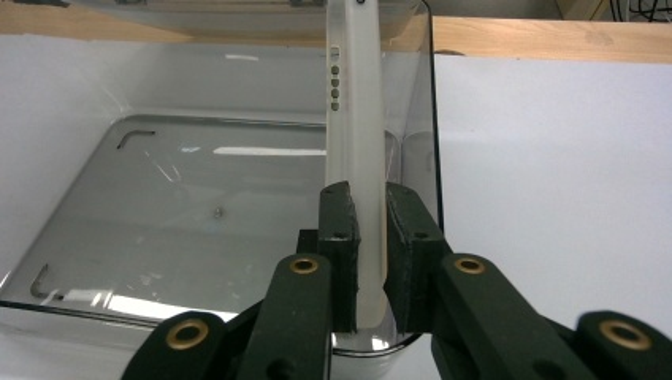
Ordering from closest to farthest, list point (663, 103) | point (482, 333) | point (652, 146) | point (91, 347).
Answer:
point (482, 333) → point (91, 347) → point (652, 146) → point (663, 103)

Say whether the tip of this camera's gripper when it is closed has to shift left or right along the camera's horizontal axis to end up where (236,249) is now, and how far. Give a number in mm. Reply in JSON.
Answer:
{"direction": "left", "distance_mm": 67}

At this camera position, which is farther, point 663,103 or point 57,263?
point 663,103

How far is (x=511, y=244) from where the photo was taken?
0.198 meters

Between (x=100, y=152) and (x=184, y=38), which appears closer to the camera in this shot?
(x=100, y=152)

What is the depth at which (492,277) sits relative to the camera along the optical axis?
0.217 feet

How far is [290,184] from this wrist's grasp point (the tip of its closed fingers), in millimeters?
123

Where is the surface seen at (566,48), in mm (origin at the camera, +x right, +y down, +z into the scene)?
(221, -135, 327)

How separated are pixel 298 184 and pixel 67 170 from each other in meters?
0.169

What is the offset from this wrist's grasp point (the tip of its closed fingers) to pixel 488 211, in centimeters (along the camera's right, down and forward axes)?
(8.5, 0.7, 9.9)

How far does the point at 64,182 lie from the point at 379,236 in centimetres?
24.9

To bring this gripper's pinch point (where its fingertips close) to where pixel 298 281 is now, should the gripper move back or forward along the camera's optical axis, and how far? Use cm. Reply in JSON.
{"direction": "back", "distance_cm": 4.7}

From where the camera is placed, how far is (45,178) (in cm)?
24.2

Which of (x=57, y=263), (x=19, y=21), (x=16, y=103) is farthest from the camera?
(x=19, y=21)

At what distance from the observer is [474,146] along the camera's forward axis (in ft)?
0.787

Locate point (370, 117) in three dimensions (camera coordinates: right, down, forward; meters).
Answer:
(0.008, -0.017, 0.083)

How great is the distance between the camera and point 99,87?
29.4 cm

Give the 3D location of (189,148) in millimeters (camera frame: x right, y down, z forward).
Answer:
(-106, -30, 251)

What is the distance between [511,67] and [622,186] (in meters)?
0.126

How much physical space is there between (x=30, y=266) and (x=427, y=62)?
9.76 inches

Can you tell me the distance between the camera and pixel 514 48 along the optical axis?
12.98 inches

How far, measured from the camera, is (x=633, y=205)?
0.683ft

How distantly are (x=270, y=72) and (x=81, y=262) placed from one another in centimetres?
19.5

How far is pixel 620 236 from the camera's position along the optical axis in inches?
7.77

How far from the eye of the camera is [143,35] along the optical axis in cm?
33.9

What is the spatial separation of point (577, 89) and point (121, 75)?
1.250ft

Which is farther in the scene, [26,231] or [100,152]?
[100,152]
